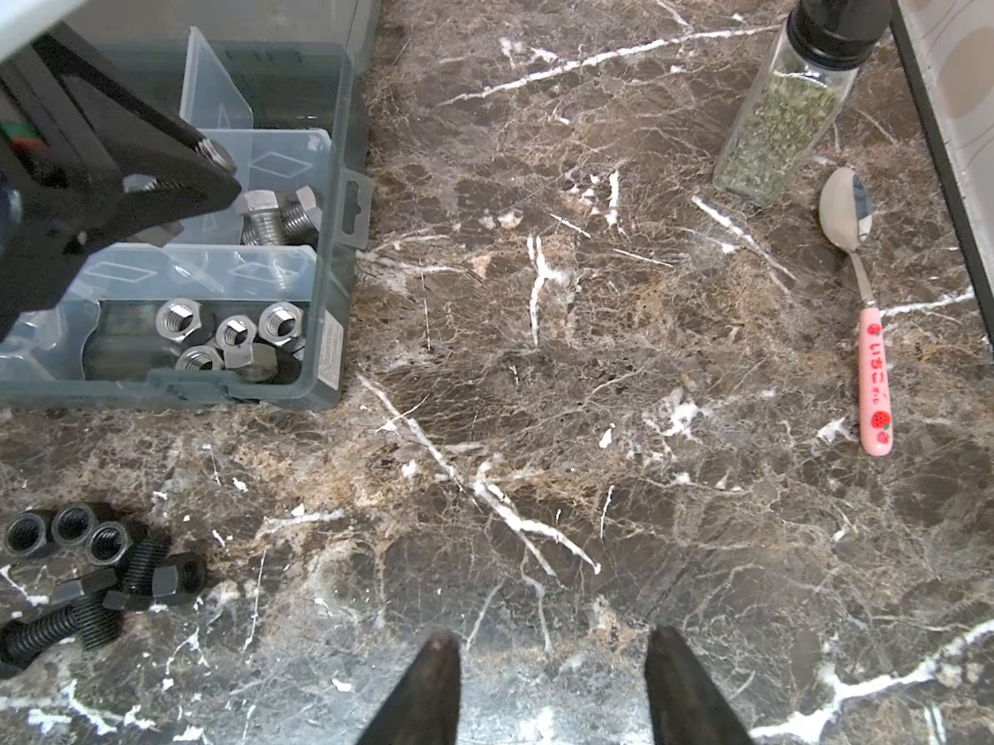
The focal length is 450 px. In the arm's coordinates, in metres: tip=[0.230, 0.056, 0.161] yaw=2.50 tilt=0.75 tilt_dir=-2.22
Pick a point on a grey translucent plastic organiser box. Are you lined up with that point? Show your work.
Grey translucent plastic organiser box: at (93, 338)
Going straight down, the gripper lands at: (547, 581)
Offset right in the image ≈ -0.263 m
Offset up in the image ≈ 0.125 m
Image right, in the arm's axes = (cos(yaw), sin(yaw)) = (cos(2.50), sin(2.50)) = (-0.801, 0.598)
Image up, in the arm's axes = (-sin(yaw), cos(yaw)) = (-0.598, -0.801)
Move = offset right · image right + offset up · image up = -0.263 · (-0.801, 0.598) + 0.125 · (-0.598, -0.801) = (0.136, -0.257) m
Goal = tip + move = (0.230, 0.056) + (0.136, -0.257) = (0.366, -0.201) m
Length of the move = √(0.136² + (-0.257)²) = 0.291 m
Lined up (within 0.02 m)? 0.291 ≥ 0.02, so no
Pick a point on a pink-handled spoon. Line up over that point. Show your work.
Pink-handled spoon: at (843, 202)
Going straight down, the gripper lands at: (547, 581)
Offset right in the image ≈ 0.191 m
Offset up in the image ≈ 0.217 m
Image right, in the arm's axes = (cos(yaw), sin(yaw)) = (cos(2.50), sin(2.50)) = (-0.801, 0.598)
Image up, in the arm's axes = (-sin(yaw), cos(yaw)) = (-0.598, -0.801)
Move = offset right · image right + offset up · image up = 0.191 · (-0.801, 0.598) + 0.217 · (-0.598, -0.801) = (-0.283, -0.060) m
Goal = tip + move = (0.230, 0.056) + (-0.283, -0.060) = (-0.053, -0.004) m
Length of the move = √((-0.283)² + (-0.060)²) = 0.289 m
Already lined up (within 0.02 m)? 0.289 ≥ 0.02, so no
